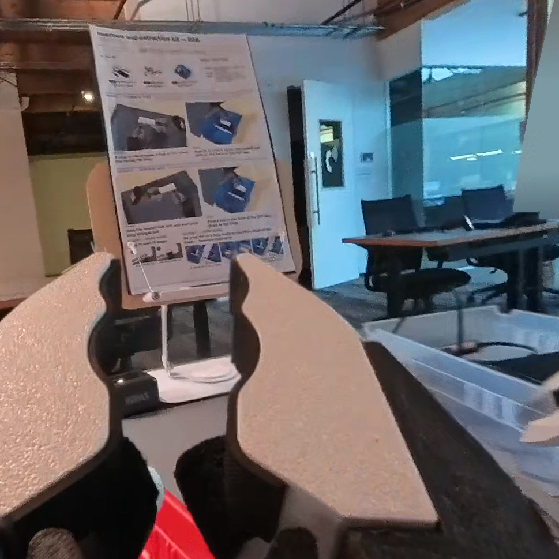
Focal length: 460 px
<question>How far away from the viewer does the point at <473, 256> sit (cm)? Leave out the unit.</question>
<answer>289.1</answer>
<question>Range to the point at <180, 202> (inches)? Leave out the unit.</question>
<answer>28.7</answer>
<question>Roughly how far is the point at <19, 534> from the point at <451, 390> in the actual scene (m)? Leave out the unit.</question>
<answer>0.539</answer>
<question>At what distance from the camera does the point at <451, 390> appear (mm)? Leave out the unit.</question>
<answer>545</answer>
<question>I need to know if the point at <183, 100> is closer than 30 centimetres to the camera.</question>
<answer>No.</answer>
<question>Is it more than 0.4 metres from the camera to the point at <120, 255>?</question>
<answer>Yes.</answer>
